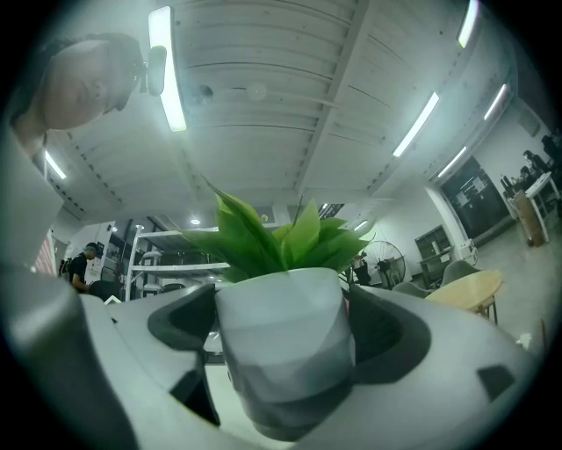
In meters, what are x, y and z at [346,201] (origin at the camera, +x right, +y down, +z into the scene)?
(1.496, -0.490, 2.780)

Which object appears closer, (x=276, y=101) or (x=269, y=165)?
(x=276, y=101)

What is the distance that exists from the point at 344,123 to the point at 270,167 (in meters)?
1.292

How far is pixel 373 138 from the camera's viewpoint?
1.692 metres

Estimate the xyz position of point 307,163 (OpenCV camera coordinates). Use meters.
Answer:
(0.422, -0.926, 1.898)

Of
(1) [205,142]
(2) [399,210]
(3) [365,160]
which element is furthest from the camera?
(2) [399,210]

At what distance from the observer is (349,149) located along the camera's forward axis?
1.897 m

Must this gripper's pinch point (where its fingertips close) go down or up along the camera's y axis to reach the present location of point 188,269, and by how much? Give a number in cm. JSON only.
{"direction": "down", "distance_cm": 41.4}

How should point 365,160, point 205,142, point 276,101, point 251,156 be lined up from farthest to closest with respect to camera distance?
point 365,160 → point 251,156 → point 205,142 → point 276,101

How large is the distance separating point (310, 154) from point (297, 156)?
0.750 ft

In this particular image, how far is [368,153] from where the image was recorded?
6.473 feet

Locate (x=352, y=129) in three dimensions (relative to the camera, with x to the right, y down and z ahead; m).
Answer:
(1.068, -1.385, 1.563)

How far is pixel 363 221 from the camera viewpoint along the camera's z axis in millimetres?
3996

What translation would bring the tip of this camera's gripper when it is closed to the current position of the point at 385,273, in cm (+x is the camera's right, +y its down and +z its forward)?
(154.2, 68.6, 145.9)

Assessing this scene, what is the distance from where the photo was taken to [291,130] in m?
1.533

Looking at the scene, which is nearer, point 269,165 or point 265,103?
point 265,103

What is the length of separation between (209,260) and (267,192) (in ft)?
5.177

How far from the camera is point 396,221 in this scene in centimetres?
307.9

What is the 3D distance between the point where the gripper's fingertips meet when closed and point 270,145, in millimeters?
1963

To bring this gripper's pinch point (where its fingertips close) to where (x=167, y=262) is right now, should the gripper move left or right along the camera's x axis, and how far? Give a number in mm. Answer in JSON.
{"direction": "left", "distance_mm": 1310}

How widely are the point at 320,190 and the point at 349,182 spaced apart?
2.291 feet

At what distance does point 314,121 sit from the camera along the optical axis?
1.448 meters

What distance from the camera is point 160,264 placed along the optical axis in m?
1.186

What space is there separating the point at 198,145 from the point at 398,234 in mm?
4952

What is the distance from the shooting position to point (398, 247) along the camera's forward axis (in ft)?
9.971

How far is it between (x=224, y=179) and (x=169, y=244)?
131.8cm
